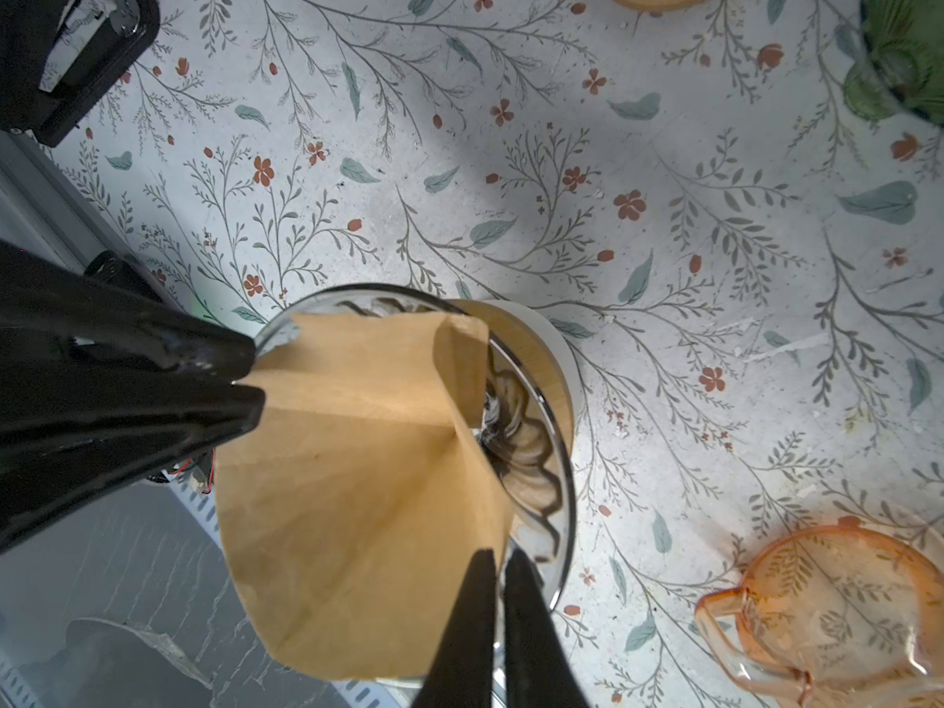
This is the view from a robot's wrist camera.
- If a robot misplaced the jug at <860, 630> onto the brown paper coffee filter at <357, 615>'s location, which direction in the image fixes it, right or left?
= right
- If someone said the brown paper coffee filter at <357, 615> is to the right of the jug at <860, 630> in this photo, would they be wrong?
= yes
